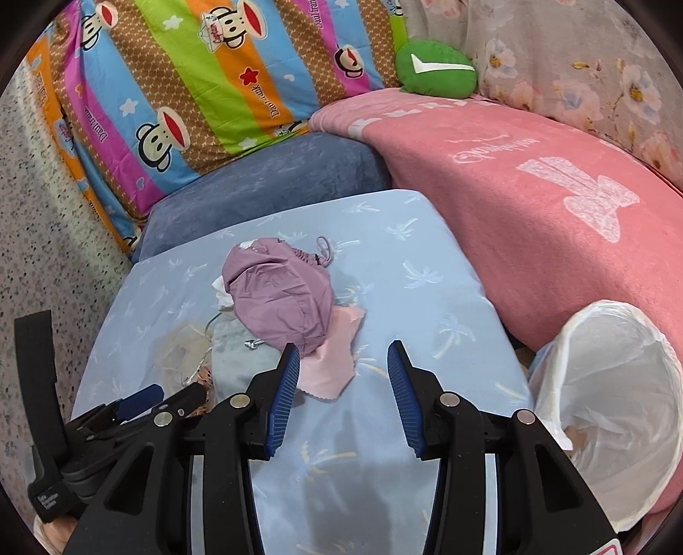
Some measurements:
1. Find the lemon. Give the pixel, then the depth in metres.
no lemon in this image
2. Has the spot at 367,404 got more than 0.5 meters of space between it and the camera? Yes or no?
no
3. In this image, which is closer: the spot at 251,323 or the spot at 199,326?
spot at 251,323
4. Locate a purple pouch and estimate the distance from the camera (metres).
281,294, 0.218 meters
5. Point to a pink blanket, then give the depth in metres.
533,179, 0.309 meters
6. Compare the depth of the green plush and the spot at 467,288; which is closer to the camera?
spot at 467,288
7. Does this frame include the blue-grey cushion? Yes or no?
yes
